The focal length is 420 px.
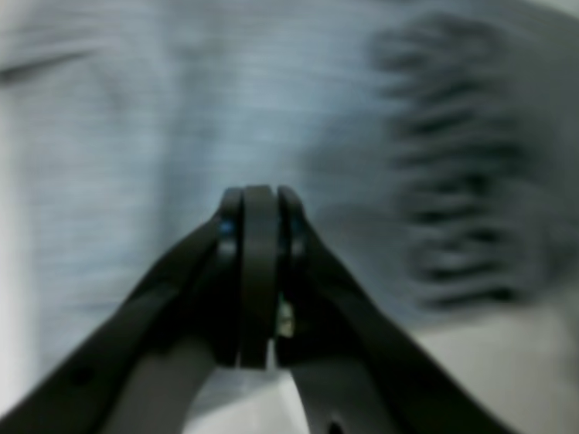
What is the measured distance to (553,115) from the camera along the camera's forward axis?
236mm

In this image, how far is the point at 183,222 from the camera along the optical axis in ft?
0.682

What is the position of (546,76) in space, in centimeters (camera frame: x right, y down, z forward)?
(13.7, -7.5, 23.8)

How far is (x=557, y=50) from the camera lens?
24.1 centimetres

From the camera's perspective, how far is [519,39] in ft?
0.781

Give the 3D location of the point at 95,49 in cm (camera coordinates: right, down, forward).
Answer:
(-10.0, -8.6, 21.3)

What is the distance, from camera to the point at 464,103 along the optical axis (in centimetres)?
23.0

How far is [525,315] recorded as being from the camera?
0.731 feet

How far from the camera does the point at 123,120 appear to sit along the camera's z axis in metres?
0.211

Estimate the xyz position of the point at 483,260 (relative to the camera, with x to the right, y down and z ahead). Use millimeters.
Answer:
(100, 23, 223)

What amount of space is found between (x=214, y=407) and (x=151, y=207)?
10.6 cm

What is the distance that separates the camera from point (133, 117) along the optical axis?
0.212 metres

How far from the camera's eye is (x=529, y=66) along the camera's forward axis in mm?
237

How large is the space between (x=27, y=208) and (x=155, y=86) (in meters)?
0.090

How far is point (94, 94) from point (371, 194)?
0.491 ft

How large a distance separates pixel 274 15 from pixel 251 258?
173mm

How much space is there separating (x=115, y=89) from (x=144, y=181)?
4.9 cm

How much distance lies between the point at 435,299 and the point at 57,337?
7.52 inches
